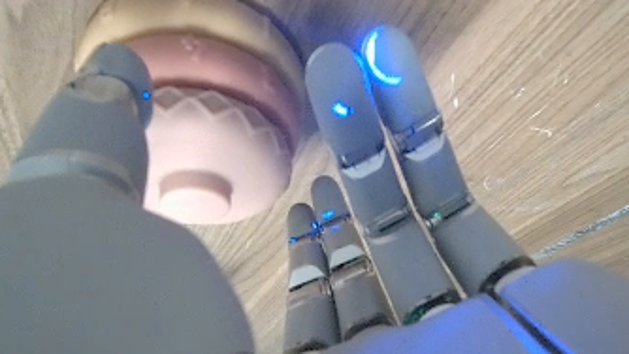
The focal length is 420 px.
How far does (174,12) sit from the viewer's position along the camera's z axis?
16.0 centimetres

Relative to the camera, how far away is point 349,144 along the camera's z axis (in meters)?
0.113

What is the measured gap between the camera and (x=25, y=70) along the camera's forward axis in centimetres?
19.5

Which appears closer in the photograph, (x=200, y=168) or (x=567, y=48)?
(x=200, y=168)

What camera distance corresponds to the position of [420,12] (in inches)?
7.07

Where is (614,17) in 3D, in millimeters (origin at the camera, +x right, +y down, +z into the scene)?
(135, -65, 184)

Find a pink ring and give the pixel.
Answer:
[221,66]

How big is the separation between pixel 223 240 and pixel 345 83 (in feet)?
0.809

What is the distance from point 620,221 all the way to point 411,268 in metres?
0.365

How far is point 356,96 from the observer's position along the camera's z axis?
0.360 ft

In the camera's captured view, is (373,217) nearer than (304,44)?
Yes

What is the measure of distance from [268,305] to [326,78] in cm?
40.3

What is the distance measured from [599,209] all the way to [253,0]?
327 mm

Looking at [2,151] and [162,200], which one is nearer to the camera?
[162,200]

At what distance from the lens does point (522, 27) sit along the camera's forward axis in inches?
7.35

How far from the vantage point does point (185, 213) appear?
172 millimetres

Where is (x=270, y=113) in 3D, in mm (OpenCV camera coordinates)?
(-16, -21, 168)

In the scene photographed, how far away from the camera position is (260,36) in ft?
0.560
